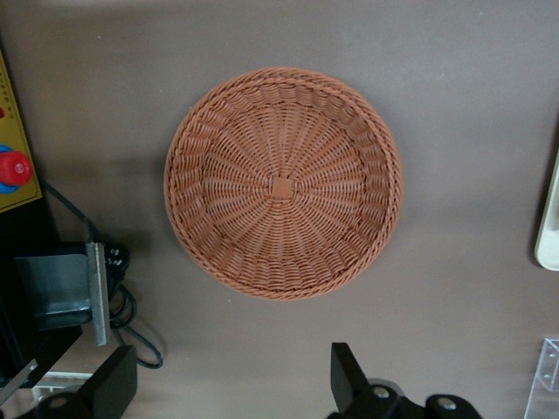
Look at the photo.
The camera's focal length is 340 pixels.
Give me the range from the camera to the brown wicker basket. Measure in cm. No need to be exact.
The depth is 45 cm.
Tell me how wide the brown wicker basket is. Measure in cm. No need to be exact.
Just about 29 cm.
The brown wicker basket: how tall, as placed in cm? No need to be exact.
It's 6 cm tall.
